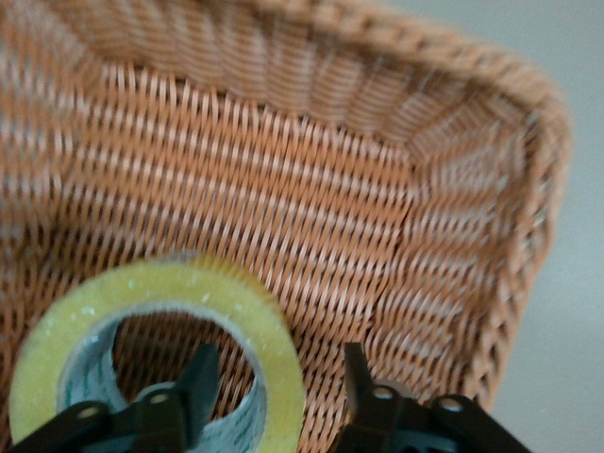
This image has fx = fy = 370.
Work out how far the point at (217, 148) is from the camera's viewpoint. About 7.3 inches from the camera.
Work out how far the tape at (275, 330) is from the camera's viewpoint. About 5.6 inches from the camera.
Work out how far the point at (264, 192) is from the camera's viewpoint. About 7.5 inches from the camera.
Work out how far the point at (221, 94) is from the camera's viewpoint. About 7.3 inches from the camera.
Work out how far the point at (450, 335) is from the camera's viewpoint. About 6.3 inches from the camera.
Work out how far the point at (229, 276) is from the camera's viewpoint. About 5.7 inches from the camera.
